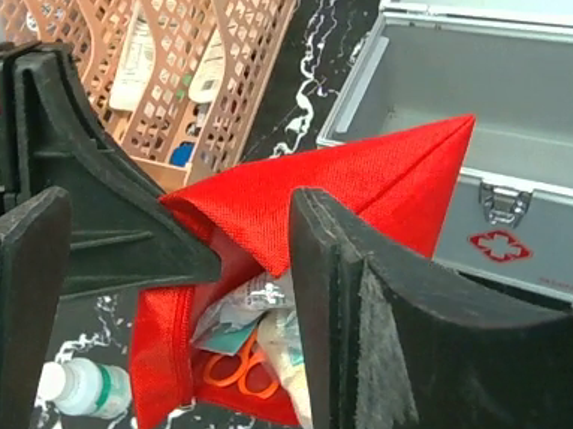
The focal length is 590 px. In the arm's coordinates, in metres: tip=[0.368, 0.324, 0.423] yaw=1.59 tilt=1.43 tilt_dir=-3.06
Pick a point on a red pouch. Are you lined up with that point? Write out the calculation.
Red pouch: pixel (394, 178)
Spot straight below the gripper: (270, 278)
Offset right in the image: about 0.048 m
Offset up in the image: about 0.044 m
Image right, in the arm's axes = (cos(yaw), sin(yaw)) = (cos(1.59), sin(1.59)) = (-0.019, 1.000)
Image up, in the arm's axes = (-sin(yaw), cos(yaw)) = (-1.000, -0.019)
Move = offset right * image right + offset up * image up = 0.048 * (-0.019, 1.000) + 0.044 * (-1.000, -0.019) = (-0.045, 0.047) m
Goal = tip + move = (0.368, 0.324) + (-0.045, 0.047) = (0.323, 0.371) m
Distance to move = sqrt((-0.045)^2 + 0.047^2) = 0.065 m
Lined up (within 0.02 m)? 0.065 >= 0.02, so no
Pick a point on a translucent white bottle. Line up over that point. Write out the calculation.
Translucent white bottle: pixel (87, 387)
Spot straight below the gripper: (270, 278)
Offset right in the image: about -0.238 m
Offset up in the image: about 0.006 m (measured parallel to the ground, though from here the point appears below the landing spot)
Image right, in the arm's axes = (cos(yaw), sin(yaw)) = (cos(1.59), sin(1.59)) = (-0.019, 1.000)
Image up, in the arm's axes = (-sin(yaw), cos(yaw)) = (-1.000, -0.019)
Move = offset right * image right + offset up * image up = -0.238 * (-0.019, 1.000) + 0.006 * (-1.000, -0.019) = (-0.001, -0.238) m
Goal = tip + move = (0.368, 0.324) + (-0.001, -0.238) = (0.367, 0.086) m
Distance to move = sqrt((-0.001)^2 + (-0.238)^2) = 0.238 m
Lined up to begin with (within 0.02 m)? 0.238 >= 0.02, so no
